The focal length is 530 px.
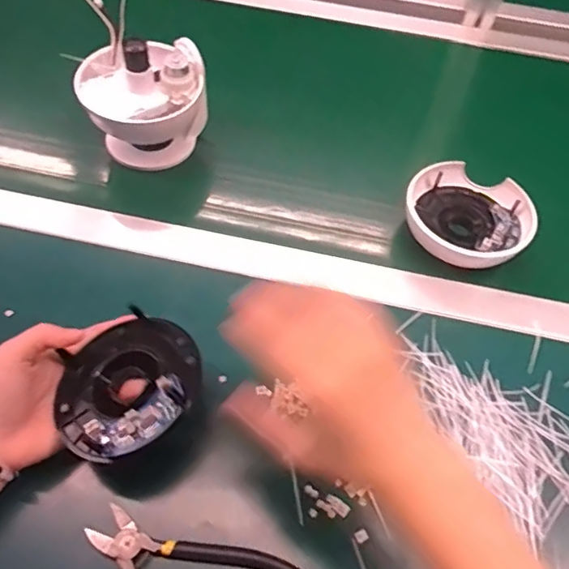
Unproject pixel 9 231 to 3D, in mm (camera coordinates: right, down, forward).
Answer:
(-252, -49, 485)

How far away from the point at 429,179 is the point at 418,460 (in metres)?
0.337

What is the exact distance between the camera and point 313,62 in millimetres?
800

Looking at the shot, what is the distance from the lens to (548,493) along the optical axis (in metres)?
0.390

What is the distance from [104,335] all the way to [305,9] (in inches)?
23.25

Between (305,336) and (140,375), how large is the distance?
161mm

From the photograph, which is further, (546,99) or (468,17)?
(546,99)

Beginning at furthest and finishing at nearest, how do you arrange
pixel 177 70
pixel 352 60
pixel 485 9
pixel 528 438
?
pixel 352 60, pixel 485 9, pixel 177 70, pixel 528 438

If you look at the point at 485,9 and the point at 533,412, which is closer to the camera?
the point at 533,412

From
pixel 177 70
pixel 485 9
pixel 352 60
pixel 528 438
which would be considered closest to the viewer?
pixel 528 438

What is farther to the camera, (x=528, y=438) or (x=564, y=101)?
(x=564, y=101)

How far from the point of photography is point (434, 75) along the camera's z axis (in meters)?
0.845

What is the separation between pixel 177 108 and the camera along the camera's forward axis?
1.707ft

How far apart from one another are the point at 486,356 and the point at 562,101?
63.3 centimetres

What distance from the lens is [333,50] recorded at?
2.612 feet

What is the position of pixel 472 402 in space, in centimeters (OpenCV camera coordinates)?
(14.9, 9.3, 42.1)

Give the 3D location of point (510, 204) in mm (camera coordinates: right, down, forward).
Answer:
(218, -77, 514)

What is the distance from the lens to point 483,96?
869 mm

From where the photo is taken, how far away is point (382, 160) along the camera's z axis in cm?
92.5

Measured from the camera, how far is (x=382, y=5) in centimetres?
77.7

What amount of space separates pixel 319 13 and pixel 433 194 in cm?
38.9

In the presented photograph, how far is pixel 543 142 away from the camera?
0.915m

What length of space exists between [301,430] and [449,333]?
0.232 m
